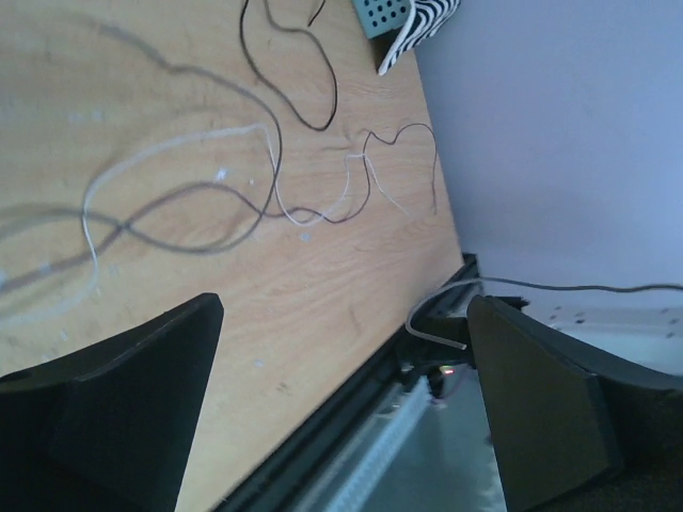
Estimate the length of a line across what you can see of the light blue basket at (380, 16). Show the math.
Real span ≈ 6.7 cm
Edges: (360, 19), (406, 19)
Span in the image = 406 - 360 = 46 px
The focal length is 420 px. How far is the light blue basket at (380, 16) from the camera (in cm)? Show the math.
Distance = focal length · real span / span in the image = 420 · 6.7 / 46 = 61.2 cm
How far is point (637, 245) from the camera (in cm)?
72.1
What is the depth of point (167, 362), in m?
0.105
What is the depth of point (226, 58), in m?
0.384
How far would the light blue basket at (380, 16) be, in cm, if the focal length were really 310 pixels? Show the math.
Distance = focal length · real span / span in the image = 310 · 6.7 / 46 = 45.2 cm
